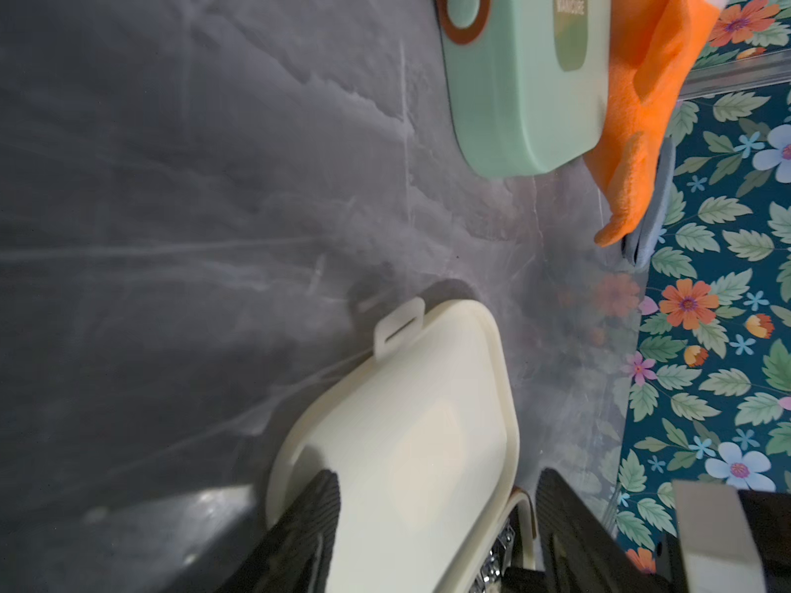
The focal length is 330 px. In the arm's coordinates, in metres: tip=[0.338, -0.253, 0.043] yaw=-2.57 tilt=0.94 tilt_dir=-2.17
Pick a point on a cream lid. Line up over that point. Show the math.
Cream lid: at (411, 411)
Where the gripper would land: (379, 448)
Offset right in the image: about 0.016 m
Offset up in the image: about 0.006 m
Image right, in the arm's axes = (cos(yaw), sin(yaw)) = (cos(-2.57), sin(-2.57)) = (-0.841, -0.541)
Image up, in the arm's axes = (-sin(yaw), cos(yaw)) = (0.541, -0.841)
Move = offset right * image right + offset up * image up = 0.016 * (-0.841, -0.541) + 0.006 * (0.541, -0.841) = (-0.010, -0.014) m
New position = tip + move = (0.338, -0.253) + (-0.010, -0.014) = (0.328, -0.267) m
Length of the move = sqrt((-0.010)^2 + (-0.014)^2) = 0.017 m
Lined up before the move (within 0.02 m)? 0.017 < 0.02, so yes
